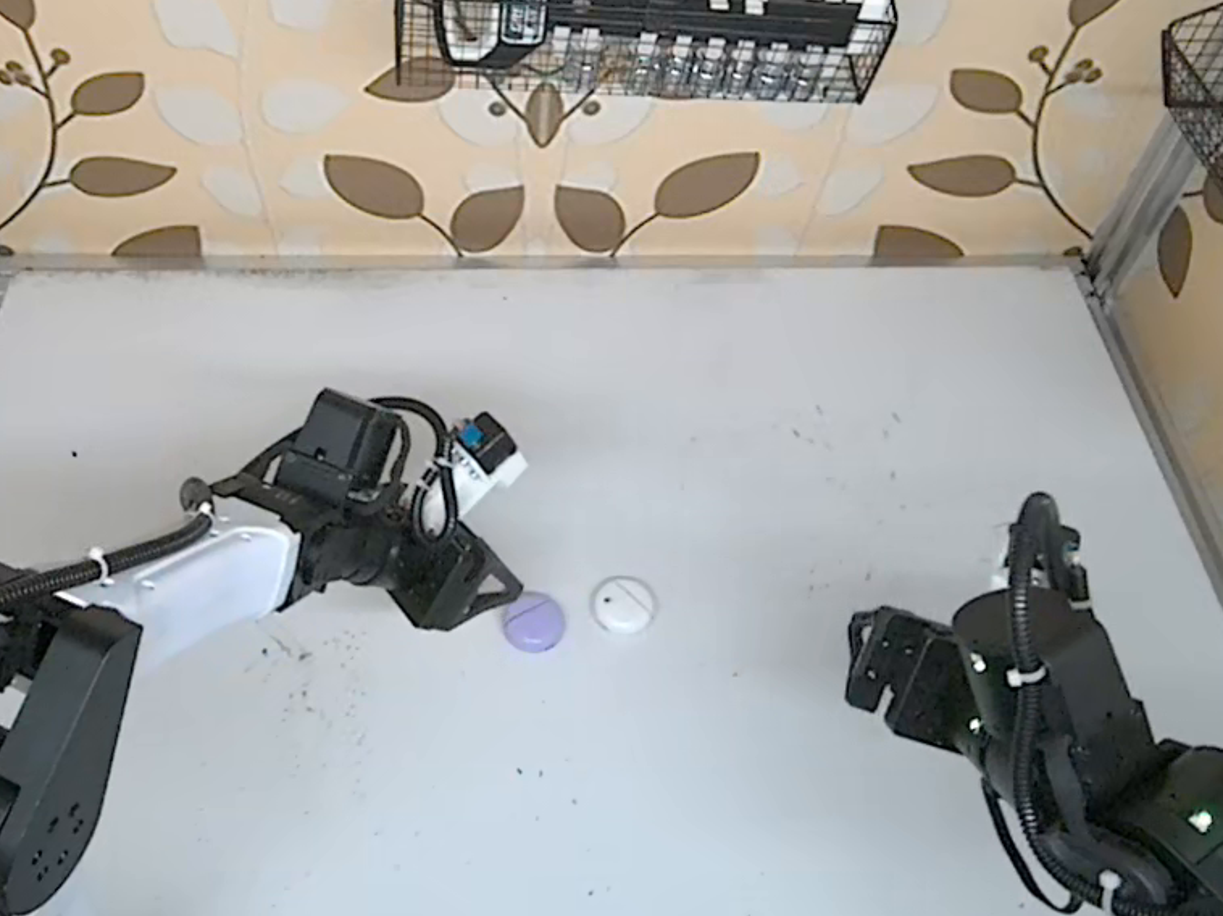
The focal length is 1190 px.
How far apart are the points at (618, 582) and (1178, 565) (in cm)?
48.2
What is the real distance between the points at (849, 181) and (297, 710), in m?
0.730
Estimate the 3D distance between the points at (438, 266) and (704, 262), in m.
0.278
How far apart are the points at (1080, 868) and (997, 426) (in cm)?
60.6
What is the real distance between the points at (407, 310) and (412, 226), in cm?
8.8
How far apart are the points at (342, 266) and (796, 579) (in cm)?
54.8
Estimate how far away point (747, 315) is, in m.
1.225
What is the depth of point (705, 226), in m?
1.223
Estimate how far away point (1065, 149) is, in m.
1.149
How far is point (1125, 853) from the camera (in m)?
0.531
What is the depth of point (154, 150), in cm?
115.2
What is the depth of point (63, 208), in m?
1.209
